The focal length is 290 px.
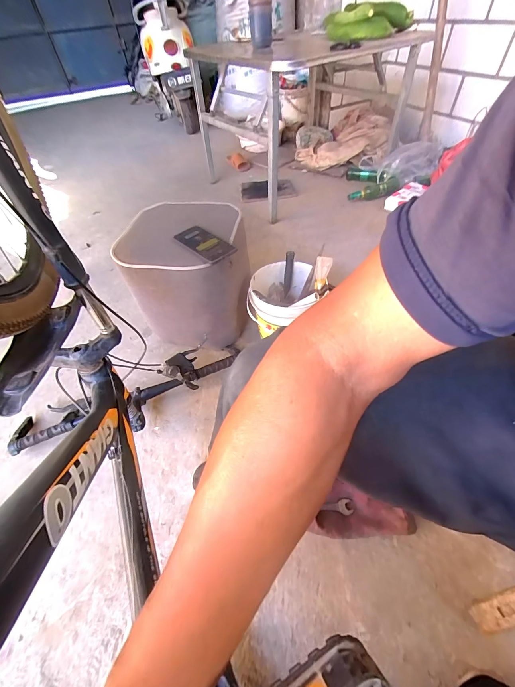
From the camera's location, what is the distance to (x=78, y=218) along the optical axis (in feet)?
4.844

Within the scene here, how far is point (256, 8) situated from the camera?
1.000 meters

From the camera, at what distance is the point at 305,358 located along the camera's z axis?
166mm

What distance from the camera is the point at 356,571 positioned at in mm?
535

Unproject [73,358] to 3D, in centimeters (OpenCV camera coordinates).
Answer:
(-32.6, 2.7, 52.1)

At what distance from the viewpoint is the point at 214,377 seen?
82.6 cm

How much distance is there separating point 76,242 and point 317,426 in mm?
1432

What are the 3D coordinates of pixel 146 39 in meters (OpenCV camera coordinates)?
(-0.615, -1.683, 1.627)

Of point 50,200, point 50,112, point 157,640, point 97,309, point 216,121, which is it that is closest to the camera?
point 157,640

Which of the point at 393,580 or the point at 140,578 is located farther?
the point at 393,580

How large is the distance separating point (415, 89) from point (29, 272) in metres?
1.848

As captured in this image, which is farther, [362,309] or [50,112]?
[50,112]

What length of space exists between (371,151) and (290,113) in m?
0.817

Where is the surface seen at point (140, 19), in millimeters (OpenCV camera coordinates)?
(-616, -1711, 1552)

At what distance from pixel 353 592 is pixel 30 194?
786mm

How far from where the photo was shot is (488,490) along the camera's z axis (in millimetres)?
290

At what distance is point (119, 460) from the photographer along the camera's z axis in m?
0.474

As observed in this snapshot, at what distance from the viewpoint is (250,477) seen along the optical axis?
15.6 centimetres

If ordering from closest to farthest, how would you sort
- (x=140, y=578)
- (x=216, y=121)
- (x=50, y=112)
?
1. (x=140, y=578)
2. (x=216, y=121)
3. (x=50, y=112)

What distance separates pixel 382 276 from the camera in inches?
6.08

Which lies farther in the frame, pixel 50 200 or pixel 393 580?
pixel 50 200

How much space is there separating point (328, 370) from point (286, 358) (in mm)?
25

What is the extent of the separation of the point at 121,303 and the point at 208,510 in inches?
40.71
